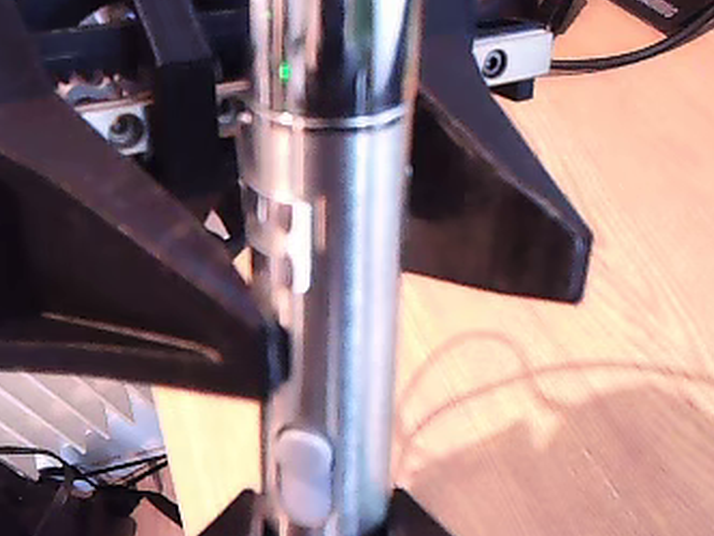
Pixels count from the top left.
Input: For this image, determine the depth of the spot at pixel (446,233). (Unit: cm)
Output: 15.1
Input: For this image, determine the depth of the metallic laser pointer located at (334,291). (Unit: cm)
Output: 10.0
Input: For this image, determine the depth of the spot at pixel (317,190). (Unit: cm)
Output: 9.6
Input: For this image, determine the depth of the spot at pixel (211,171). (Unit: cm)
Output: 17.5
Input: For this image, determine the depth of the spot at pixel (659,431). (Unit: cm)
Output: 46.8
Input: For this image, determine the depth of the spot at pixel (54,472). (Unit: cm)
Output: 148.6
